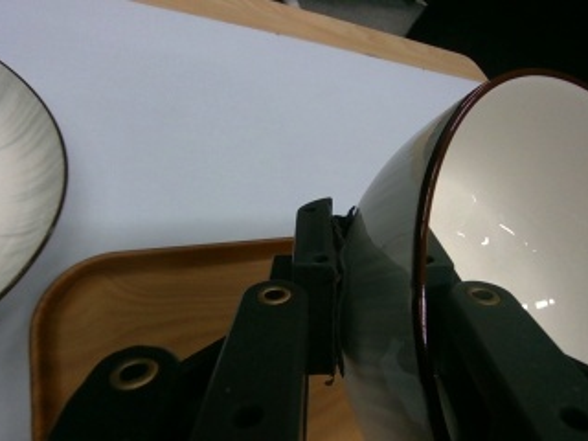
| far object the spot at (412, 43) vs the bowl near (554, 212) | spot at (412, 43) |
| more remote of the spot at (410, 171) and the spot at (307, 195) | spot at (307, 195) |
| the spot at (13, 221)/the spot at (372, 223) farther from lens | spot at (13, 221) |
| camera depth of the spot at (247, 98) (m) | 0.306 |
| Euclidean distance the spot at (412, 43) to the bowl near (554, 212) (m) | 0.468 |
